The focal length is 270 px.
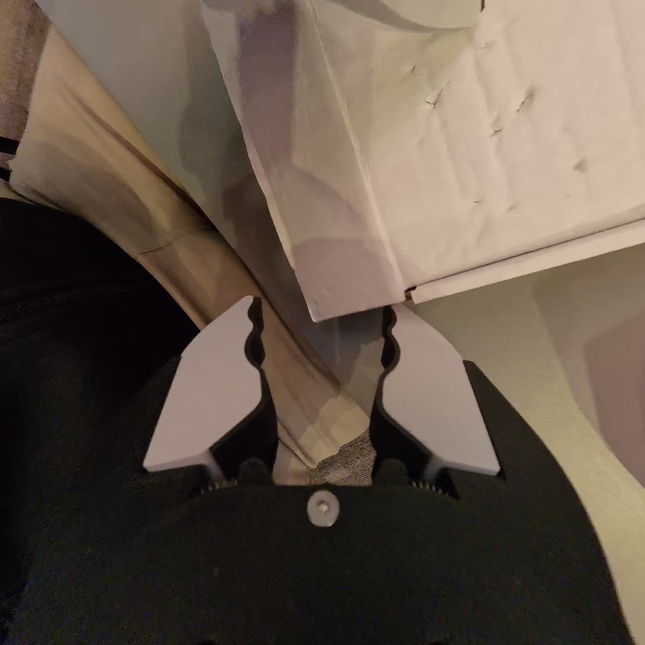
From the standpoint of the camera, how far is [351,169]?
0.317 feet

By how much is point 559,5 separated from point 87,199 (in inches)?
11.74

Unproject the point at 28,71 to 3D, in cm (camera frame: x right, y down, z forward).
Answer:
(-122.8, -105.0, 113.0)

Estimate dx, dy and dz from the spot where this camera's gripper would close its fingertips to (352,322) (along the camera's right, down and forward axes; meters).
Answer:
(0.018, 0.010, 0.024)

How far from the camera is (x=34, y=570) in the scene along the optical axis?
0.108 metres

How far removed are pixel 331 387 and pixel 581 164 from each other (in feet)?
0.583

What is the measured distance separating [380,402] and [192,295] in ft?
0.620

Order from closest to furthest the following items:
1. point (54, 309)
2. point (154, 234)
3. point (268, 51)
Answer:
point (268, 51) < point (54, 309) < point (154, 234)

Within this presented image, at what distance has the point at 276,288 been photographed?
0.181m

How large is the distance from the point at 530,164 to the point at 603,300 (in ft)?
0.274

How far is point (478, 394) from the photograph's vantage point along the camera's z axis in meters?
0.078

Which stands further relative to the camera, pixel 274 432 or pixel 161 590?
pixel 274 432

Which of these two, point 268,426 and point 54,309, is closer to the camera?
point 268,426

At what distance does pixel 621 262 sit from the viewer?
0.115 meters

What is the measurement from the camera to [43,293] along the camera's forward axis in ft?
0.484

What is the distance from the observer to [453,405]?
7.4cm

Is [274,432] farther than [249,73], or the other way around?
[249,73]

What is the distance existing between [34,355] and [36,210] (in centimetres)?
13.6

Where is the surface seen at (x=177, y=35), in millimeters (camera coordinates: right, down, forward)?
(-87, -172, 162)

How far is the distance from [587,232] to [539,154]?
2.7cm

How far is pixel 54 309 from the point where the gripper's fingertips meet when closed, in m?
0.146

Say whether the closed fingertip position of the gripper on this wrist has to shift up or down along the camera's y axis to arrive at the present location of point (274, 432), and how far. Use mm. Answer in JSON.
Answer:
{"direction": "down", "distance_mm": 43}

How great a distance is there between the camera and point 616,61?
6.9 cm

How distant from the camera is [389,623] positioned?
0.123 feet

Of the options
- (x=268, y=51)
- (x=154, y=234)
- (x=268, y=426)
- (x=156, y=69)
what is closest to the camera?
(x=268, y=426)

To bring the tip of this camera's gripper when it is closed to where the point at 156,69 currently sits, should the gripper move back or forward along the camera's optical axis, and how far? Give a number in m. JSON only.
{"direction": "forward", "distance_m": 0.030}

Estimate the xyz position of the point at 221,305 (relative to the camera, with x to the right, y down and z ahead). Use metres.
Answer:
(-0.080, -0.013, 0.214)
